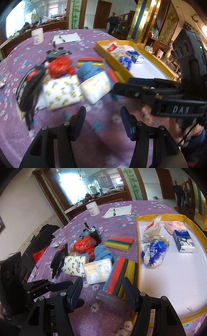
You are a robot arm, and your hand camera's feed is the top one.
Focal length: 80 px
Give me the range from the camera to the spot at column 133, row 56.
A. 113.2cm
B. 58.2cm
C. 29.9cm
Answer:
C. 29.9cm
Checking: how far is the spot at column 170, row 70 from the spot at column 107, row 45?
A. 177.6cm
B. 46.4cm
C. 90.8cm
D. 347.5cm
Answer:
D. 347.5cm
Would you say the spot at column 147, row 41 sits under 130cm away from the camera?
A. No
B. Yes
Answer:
A. No
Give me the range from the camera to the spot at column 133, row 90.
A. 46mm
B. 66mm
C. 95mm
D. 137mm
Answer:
C. 95mm
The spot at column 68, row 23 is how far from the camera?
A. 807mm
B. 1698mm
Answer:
A. 807mm
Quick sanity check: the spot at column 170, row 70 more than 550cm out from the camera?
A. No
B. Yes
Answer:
A. No
